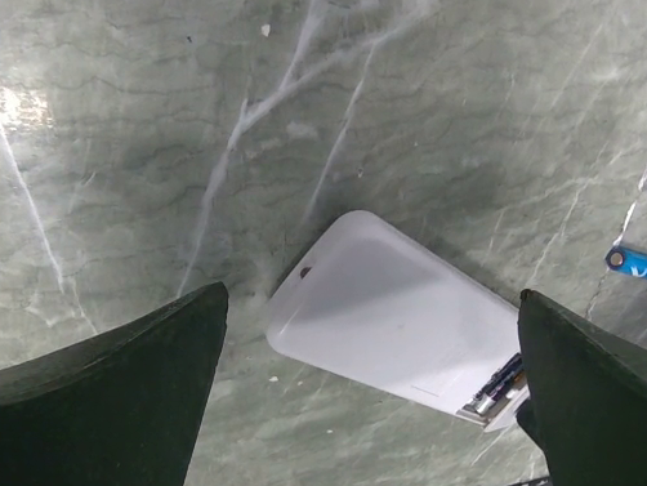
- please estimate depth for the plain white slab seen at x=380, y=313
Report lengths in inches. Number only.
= 6.7
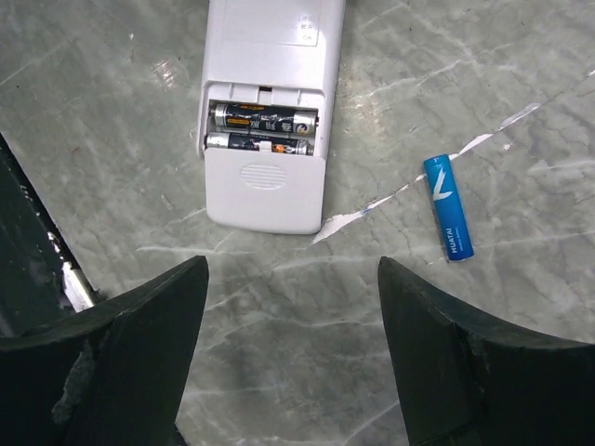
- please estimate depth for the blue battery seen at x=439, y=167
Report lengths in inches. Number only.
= 5.7
